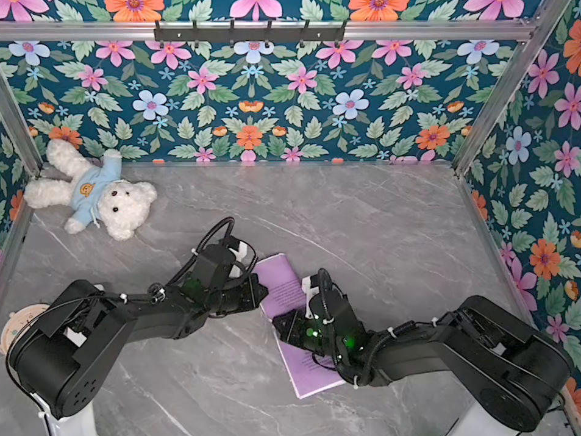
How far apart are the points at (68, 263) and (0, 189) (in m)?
0.272
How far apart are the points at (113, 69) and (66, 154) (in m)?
0.241
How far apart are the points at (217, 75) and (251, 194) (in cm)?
31.2
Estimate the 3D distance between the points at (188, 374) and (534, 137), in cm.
90.0
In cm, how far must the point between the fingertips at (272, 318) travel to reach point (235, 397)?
17.7
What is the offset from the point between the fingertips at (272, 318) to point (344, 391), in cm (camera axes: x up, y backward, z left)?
-11.9, 8.6, -13.0
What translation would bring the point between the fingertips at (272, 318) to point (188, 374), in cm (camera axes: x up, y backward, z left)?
-9.5, 6.4, 17.1
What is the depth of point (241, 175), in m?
1.214
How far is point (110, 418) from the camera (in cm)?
82.1
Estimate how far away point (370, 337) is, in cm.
73.7
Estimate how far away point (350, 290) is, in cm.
97.9
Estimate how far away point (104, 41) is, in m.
0.980
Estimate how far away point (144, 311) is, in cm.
57.5
